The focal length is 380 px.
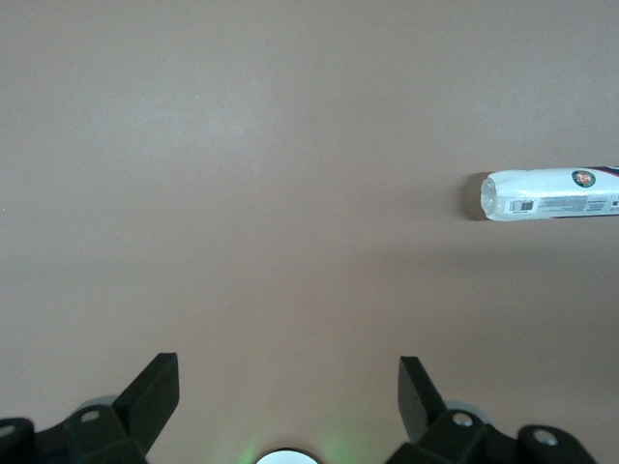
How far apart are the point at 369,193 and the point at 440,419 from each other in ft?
1.654

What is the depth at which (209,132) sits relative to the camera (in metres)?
0.584

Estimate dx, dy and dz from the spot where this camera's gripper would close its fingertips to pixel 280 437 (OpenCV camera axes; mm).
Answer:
(-51, 316, 536)

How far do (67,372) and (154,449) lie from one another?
22.1cm

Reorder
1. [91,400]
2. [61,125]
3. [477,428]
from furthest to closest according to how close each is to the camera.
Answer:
1. [91,400]
2. [61,125]
3. [477,428]

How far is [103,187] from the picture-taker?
23.99 inches

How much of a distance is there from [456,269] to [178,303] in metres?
0.476

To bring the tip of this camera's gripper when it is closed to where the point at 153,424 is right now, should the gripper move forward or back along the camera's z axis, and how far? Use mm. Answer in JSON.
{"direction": "back", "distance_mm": 36}

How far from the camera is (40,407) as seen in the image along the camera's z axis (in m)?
0.707

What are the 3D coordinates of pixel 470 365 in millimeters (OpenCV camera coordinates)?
(277, 227, 653)

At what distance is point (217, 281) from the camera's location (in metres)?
0.637

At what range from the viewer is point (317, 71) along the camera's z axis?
55.8 centimetres

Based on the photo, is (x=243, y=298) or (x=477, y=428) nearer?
(x=477, y=428)

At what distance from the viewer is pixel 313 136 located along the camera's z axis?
1.900ft

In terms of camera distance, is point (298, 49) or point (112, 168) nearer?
point (298, 49)

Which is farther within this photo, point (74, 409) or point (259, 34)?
point (74, 409)

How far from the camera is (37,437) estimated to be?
10.1 cm

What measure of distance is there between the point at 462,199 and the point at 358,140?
0.190 metres

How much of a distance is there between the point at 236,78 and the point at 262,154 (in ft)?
0.387

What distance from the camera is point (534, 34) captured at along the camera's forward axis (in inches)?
21.10

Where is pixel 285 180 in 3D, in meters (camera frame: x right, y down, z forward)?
(-0.042, -0.089, 0.595)

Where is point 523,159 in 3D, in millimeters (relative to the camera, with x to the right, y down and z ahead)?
(326, -119, 574)

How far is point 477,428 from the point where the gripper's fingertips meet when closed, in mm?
84

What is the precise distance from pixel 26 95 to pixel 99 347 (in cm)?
43.7

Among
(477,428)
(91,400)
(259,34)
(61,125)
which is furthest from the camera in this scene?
(91,400)

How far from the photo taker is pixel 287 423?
2.272 feet

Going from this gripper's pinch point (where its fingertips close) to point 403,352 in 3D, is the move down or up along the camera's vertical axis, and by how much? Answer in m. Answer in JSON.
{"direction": "down", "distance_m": 0.140}
